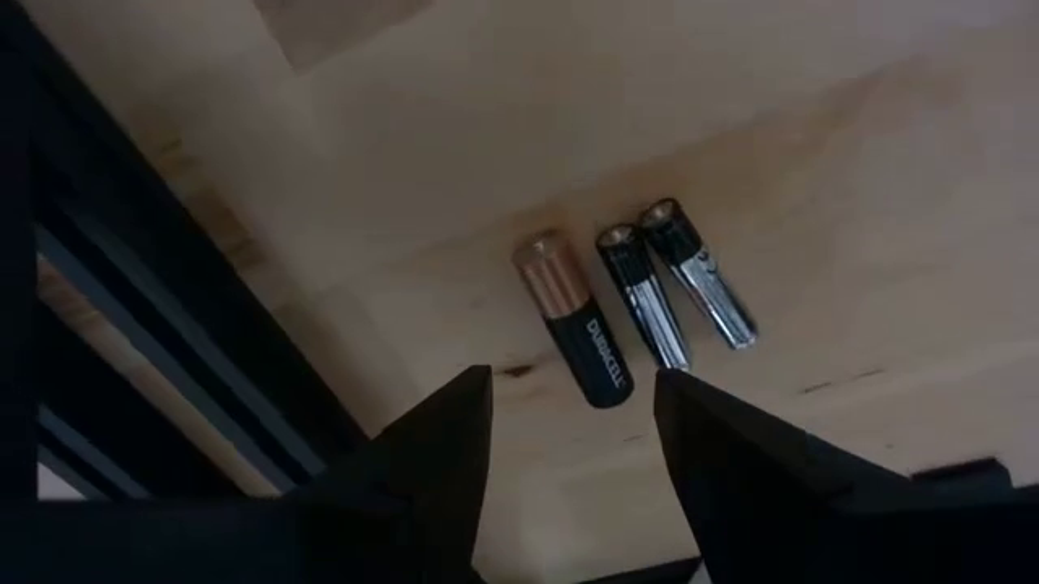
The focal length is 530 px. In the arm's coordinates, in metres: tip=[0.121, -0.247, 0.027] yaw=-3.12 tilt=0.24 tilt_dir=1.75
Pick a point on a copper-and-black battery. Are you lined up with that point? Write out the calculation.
Copper-and-black battery: at (543, 258)
Going straight down, the gripper lands at: (560, 322)
Offset right in the image ~ -0.004 m
Offset up in the image ~ 0.016 m
Image right, in the arm's axes = (cos(yaw), sin(yaw)) = (cos(-3.12), sin(-3.12)) = (-1.000, -0.022)
Image up, in the arm's axes = (-sin(yaw), cos(yaw)) = (0.022, -1.000)
Move = offset right * image right + offset up * image up = -0.004 * (-1.000, -0.022) + 0.016 * (0.022, -1.000) = (0.004, -0.016) m
New position = tip + move = (0.121, -0.247) + (0.004, -0.016) = (0.125, -0.263) m
Distance to move = sqrt(0.004**2 + (-0.016)**2) = 0.016 m
Lined up (within 0.02 m)? 0.016 < 0.02, so yes
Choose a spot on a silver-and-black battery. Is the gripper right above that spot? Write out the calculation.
Silver-and-black battery: at (669, 229)
Going straight down, the gripper lands at: (560, 322)
Offset right in the image ~ 0.025 m
Offset up in the image ~ 0.023 m
Image right, in the arm's axes = (cos(yaw), sin(yaw)) = (cos(-3.12), sin(-3.12)) = (-1.000, -0.022)
Image up, in the arm's axes = (-sin(yaw), cos(yaw)) = (0.022, -1.000)
Move = offset right * image right + offset up * image up = 0.025 * (-1.000, -0.022) + 0.023 * (0.022, -1.000) = (-0.024, -0.024) m
New position = tip + move = (0.121, -0.247) + (-0.024, -0.024) = (0.097, -0.271) m
Distance to move = sqrt((-0.024)**2 + (-0.024)**2) = 0.034 m
Lined up (within 0.02 m)? 0.034 >= 0.02, so no
